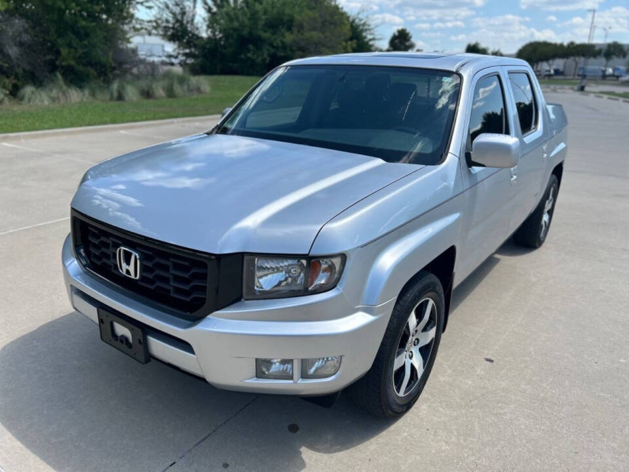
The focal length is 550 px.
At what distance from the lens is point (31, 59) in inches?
691

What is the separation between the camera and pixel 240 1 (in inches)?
1586

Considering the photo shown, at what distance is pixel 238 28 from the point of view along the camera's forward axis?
127 ft

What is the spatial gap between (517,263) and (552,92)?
3793cm

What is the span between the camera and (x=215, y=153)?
3.18m

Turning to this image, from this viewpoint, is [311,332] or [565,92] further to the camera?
[565,92]

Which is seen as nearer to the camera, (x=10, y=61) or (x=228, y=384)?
(x=228, y=384)

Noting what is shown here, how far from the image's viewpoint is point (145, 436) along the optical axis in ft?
8.91

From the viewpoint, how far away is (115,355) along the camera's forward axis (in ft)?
11.2

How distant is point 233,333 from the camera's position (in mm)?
2223

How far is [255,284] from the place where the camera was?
2.28 metres

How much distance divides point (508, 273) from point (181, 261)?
359 cm

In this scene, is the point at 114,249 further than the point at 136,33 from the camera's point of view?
No

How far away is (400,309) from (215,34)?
41393 mm

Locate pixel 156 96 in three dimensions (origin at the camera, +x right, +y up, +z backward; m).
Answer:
(-5.65, 4.99, -19.64)

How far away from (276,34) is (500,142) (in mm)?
38063

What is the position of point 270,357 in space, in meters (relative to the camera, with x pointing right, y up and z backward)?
(-0.18, -0.50, -2.26)

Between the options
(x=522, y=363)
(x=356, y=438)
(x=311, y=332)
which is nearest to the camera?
(x=311, y=332)

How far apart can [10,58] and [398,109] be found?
17.6 metres

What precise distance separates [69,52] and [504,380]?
747 inches

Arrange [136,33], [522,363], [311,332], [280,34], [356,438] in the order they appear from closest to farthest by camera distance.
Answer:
[311,332] < [356,438] < [522,363] < [136,33] < [280,34]

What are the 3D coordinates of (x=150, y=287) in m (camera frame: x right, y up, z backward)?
(-0.74, -0.23, -2.50)

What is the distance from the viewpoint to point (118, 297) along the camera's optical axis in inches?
102
